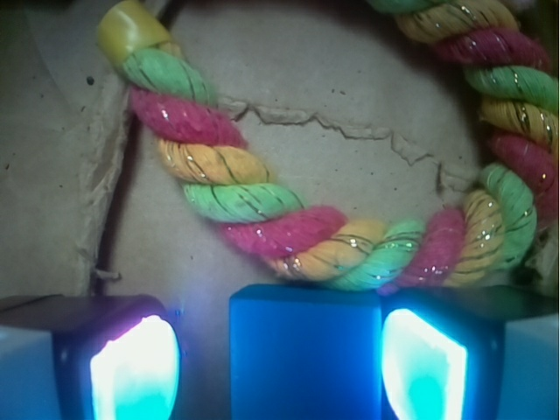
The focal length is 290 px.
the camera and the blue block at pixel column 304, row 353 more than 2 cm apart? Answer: yep
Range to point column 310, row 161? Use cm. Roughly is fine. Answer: 7 cm
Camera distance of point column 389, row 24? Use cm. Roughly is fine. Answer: 7 cm
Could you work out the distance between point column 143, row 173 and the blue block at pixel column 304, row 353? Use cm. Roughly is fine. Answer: 6 cm
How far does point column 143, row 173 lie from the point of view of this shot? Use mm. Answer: 71 mm
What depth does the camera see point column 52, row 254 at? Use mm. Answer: 68 mm
